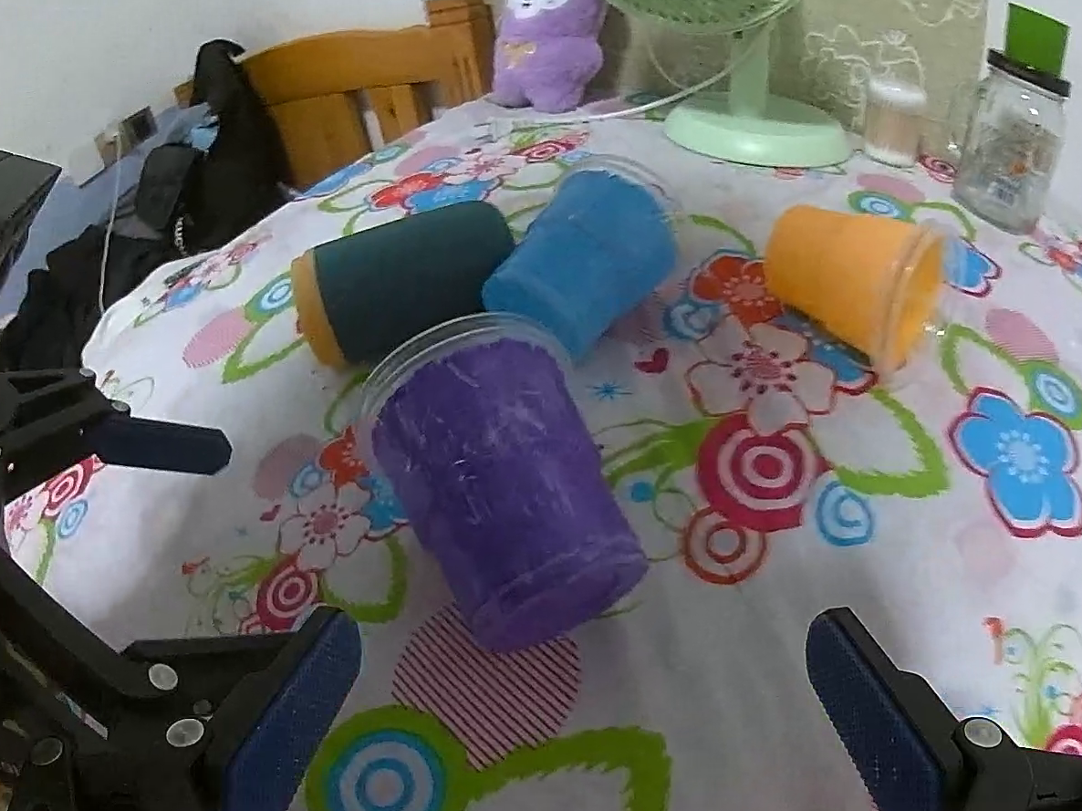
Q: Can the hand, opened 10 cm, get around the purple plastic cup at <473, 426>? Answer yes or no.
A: Yes.
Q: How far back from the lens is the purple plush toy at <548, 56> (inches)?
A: The camera is 18.4 in from the purple plush toy at <548, 56>.
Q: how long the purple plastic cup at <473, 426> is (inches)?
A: It's about 3.6 in long.
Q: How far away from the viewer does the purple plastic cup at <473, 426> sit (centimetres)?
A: The camera is 14.0 cm from the purple plastic cup at <473, 426>.
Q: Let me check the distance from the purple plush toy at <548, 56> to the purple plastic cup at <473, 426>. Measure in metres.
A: I'd say 0.517 m.
